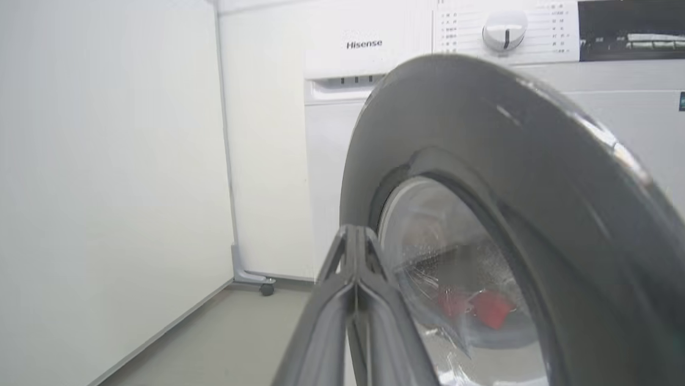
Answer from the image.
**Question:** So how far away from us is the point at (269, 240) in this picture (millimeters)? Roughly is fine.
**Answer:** Approximately 1337 mm.

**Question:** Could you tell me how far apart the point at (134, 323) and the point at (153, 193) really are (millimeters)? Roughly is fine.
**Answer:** Approximately 382 mm.

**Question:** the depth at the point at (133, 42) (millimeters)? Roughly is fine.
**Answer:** Approximately 876 mm.

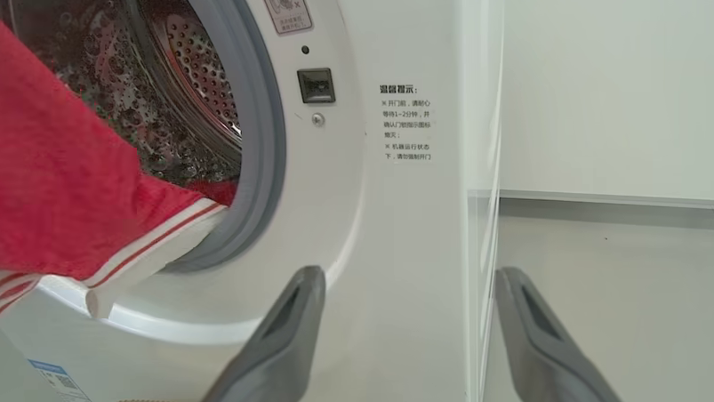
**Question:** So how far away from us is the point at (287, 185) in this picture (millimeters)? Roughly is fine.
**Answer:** Approximately 335 mm.

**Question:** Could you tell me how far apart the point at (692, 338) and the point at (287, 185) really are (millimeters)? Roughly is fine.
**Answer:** Approximately 665 mm.

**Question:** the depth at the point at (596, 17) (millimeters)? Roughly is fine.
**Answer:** Approximately 723 mm.

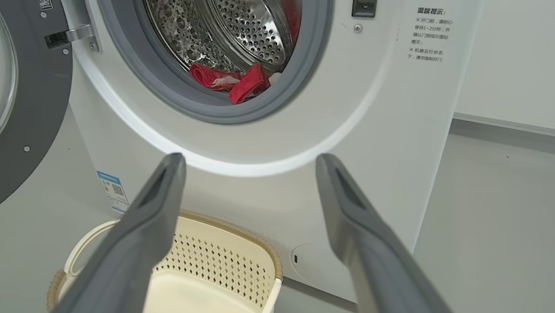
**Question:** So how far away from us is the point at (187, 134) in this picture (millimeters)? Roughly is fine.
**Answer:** Approximately 501 mm.

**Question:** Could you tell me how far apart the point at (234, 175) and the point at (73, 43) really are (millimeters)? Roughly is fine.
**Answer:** Approximately 311 mm.

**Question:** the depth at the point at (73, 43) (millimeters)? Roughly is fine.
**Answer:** Approximately 467 mm.

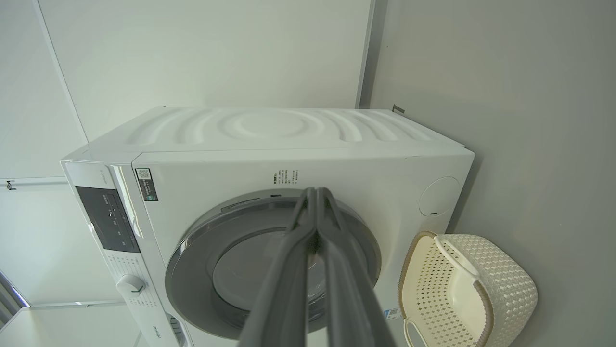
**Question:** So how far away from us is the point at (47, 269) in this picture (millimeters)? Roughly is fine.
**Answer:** Approximately 1180 mm.

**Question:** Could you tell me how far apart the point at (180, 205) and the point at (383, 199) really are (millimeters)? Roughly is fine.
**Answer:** Approximately 395 mm.

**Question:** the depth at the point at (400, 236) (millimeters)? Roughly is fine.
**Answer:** Approximately 544 mm.

